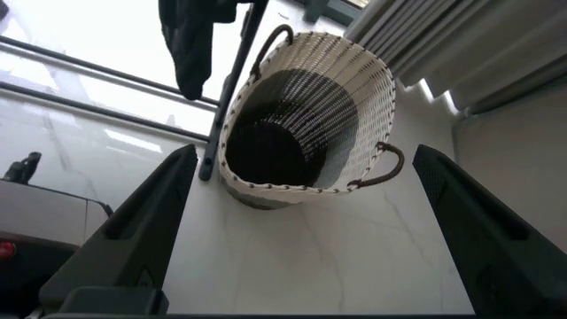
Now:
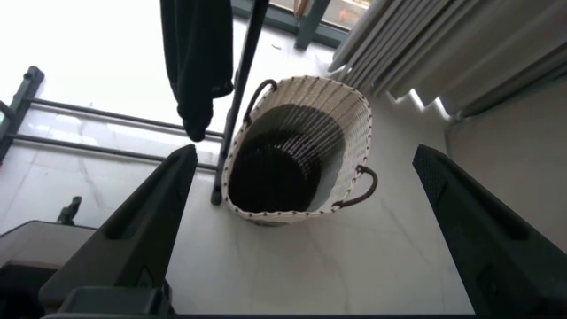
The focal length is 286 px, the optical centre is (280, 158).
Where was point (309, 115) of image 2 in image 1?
[320, 86]
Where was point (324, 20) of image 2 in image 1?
out of view
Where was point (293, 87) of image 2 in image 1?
[310, 45]
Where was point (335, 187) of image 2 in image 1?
[346, 167]
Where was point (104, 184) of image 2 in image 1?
[73, 144]
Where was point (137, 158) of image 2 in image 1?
[116, 118]
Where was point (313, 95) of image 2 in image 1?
[329, 60]
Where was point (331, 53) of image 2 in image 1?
[342, 31]
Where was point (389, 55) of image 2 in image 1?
[406, 35]
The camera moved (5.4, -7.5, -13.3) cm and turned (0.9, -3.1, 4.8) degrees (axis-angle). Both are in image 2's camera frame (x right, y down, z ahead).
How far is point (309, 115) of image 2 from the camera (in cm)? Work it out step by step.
Match in image 1: (320, 86)
Lens distortion: small
Corrected for the turn = (320, 86) rotated by (-0.9, 3.1, -4.8) degrees = (330, 86)
Disparity in y = 86 − 115 = -29 px
Pixels from centre = 86 − 158 = -72 px
Depth = (focal length × move down − pixels from centre × move ahead) ÷ disparity = (286 × (-7.5) − (-72) × (-13.3)) ÷ (-29) = (-2145 − 957.6) ÷ (-29) = -3102.6 ÷ (-29) = 107.0 cm
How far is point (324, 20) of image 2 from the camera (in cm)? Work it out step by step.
Match in image 1: out of view, so can't triangulate
Depth by eye ≈ 156.2 cm
